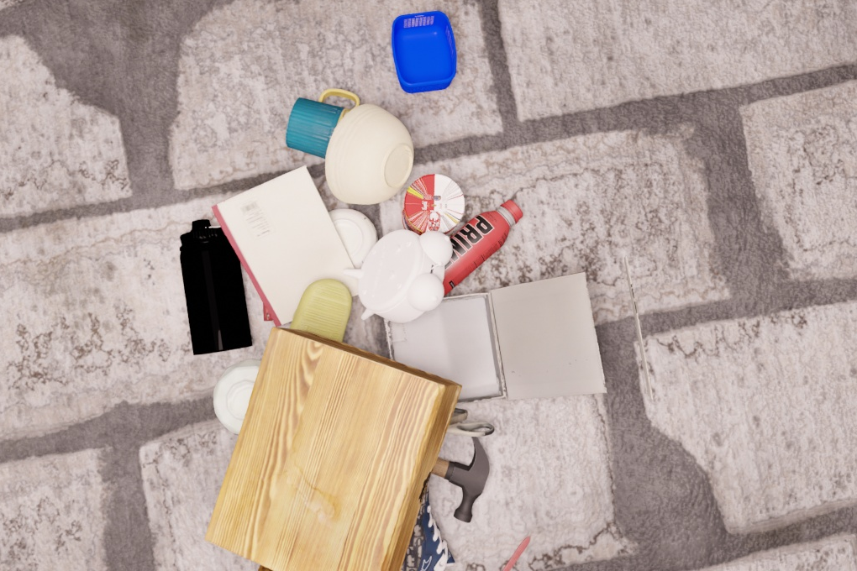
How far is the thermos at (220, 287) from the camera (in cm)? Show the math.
Edges: (205, 219), (223, 351)
True size parallel to the image plane ≈ 19.7 cm
Apparent size = √((223 − 205)² + (351 − 219)²) = 133 px
Focal length ≈ 770 px
Distance from the camera = focal length × true size ÷ apparent size = 770 × 19.7 ÷ 133 = 114.1 cm
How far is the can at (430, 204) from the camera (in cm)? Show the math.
Edges: (403, 204), (464, 204)
True size parallel to the image plane ≈ 9.0 cm
Apparent size = 464 − 403 = 61 px
Distance from the camera = focal length × true size ÷ apparent size = 770 × 9.0 ÷ 61 = 113.6 cm
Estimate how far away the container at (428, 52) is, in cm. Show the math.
Edges: (424, 12), (424, 92)
True size parallel to the image plane ≈ 12.4 cm
Apparent size = 92 − 12 = 80 px
Distance from the camera = focal length × true size ÷ apparent size = 770 × 12.4 ÷ 80 = 119.3 cm
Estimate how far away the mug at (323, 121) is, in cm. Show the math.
Edges: (337, 88), (297, 150)
True size parallel to the image plane ≈ 11.3 cm
Apparent size = √((337 − 297)² + (150 − 88)²) = 74 px
Distance from the camera = focal length × true size ÷ apparent size = 770 × 11.3 ÷ 74 = 117.6 cm
